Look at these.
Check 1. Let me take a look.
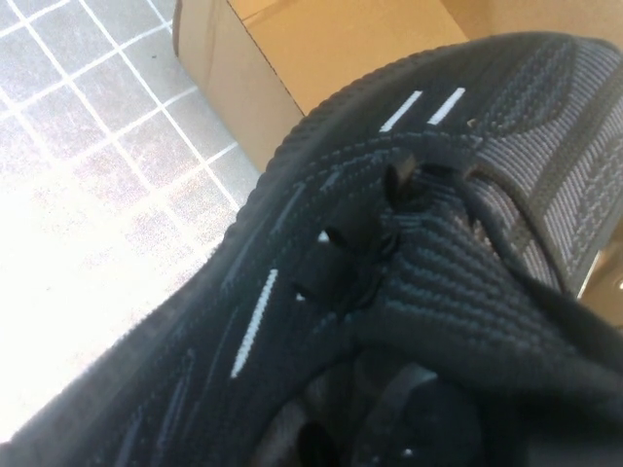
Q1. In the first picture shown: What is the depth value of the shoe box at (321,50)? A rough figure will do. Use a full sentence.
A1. The z-distance from the camera to the shoe box at (321,50) is 42 cm.

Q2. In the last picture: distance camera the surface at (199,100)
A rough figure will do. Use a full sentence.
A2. The surface at (199,100) lies at roughly 41 cm from the camera.

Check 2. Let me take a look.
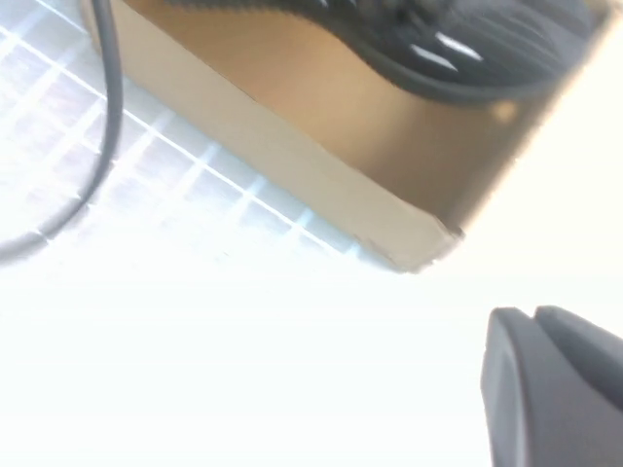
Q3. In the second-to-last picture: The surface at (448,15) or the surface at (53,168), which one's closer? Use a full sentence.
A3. Of the two, the surface at (53,168) and the surface at (448,15), the one nearest the camera is the surface at (53,168).

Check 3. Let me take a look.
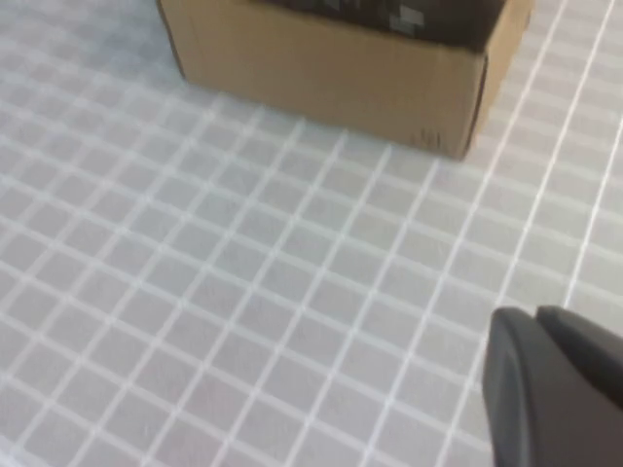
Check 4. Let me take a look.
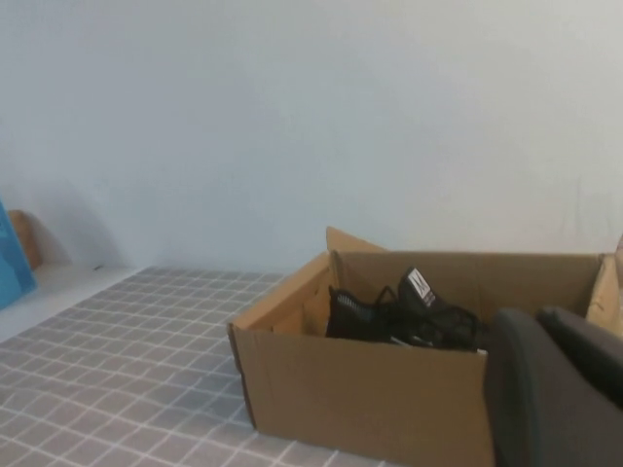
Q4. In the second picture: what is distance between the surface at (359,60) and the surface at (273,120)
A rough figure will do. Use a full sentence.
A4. The distance separating the surface at (359,60) and the surface at (273,120) is roughly 15 cm.

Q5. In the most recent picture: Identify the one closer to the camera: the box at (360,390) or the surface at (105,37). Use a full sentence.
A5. Of the surface at (105,37) and the box at (360,390), the one nearer the lens is the box at (360,390).

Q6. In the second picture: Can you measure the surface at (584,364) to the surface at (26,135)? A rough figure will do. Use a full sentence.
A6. The Euclidean distance from the surface at (584,364) to the surface at (26,135) measures 47 cm.

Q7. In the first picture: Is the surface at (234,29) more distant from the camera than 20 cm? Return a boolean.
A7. True

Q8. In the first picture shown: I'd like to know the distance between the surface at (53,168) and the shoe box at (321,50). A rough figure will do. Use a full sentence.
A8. The distance separating the surface at (53,168) and the shoe box at (321,50) is roughly 20 cm.

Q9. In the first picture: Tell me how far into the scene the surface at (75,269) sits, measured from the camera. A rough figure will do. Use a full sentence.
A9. The distance between the camera and the surface at (75,269) comes out to 37 cm.

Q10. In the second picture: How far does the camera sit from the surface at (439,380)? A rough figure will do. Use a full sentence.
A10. The z-distance from the camera to the surface at (439,380) is 45 cm.

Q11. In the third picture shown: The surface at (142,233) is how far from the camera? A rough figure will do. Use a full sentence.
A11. The range from the camera to the surface at (142,233) is 54 cm.

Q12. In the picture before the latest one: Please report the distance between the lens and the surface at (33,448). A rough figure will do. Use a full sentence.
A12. From where the picture was taken, the surface at (33,448) is about 44 cm away.

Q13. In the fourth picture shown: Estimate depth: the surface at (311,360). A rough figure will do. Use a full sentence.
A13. By my estimate, the surface at (311,360) is 52 cm from the camera.

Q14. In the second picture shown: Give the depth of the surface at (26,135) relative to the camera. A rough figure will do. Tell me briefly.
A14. The depth at the surface at (26,135) is 47 cm.

